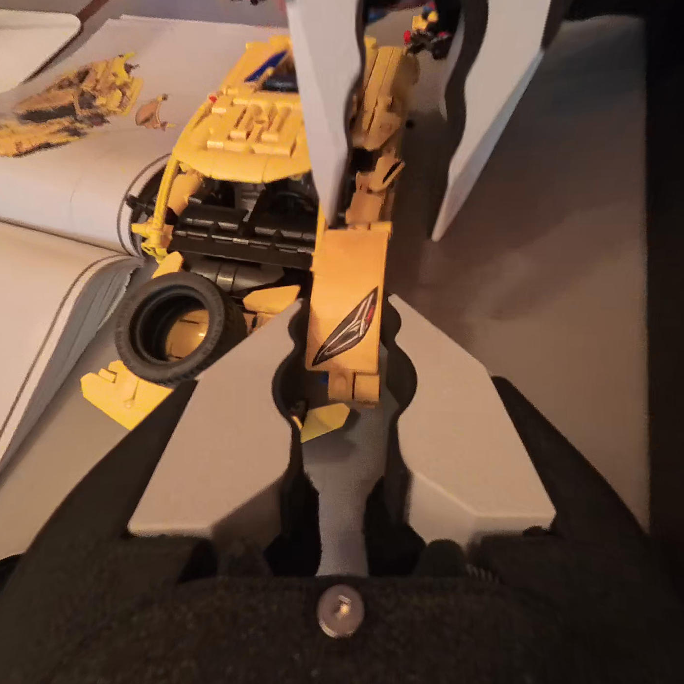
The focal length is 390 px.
How far back from the lens is the surface at (458, 499) (m)? 0.067
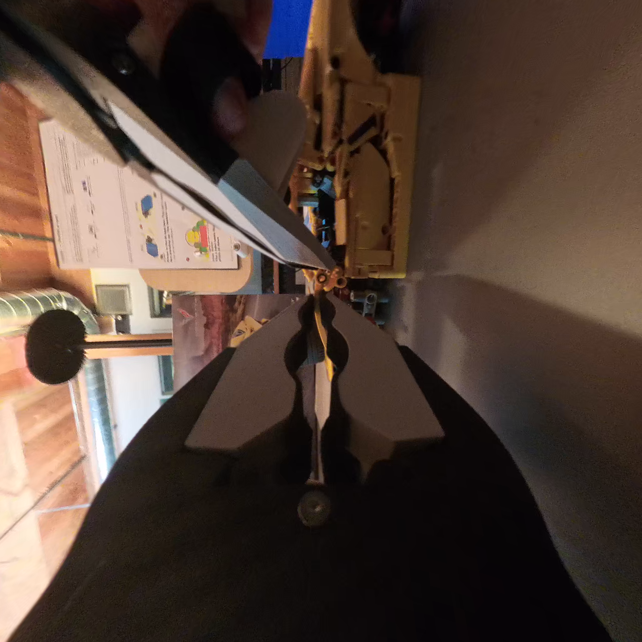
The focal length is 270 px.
How far back from the lens is the surface at (604, 471) (m)? 0.064
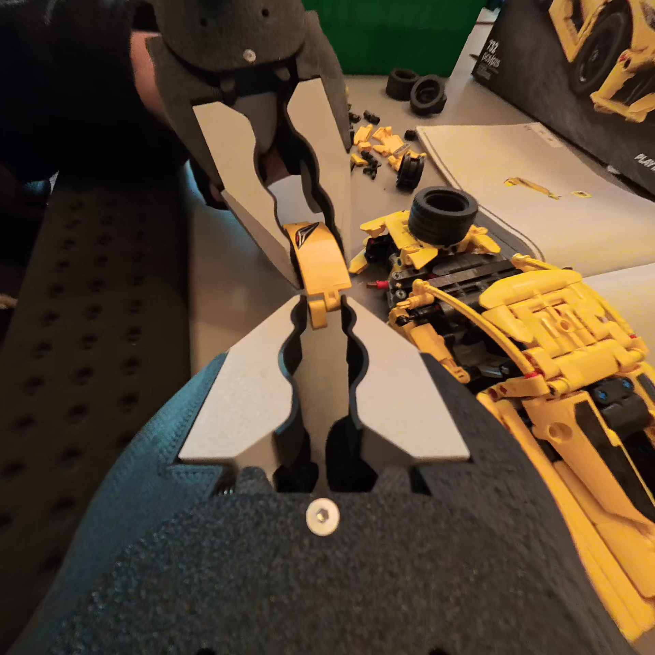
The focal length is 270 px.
How far back from the lens is the surface at (596, 96) (m)? 0.332
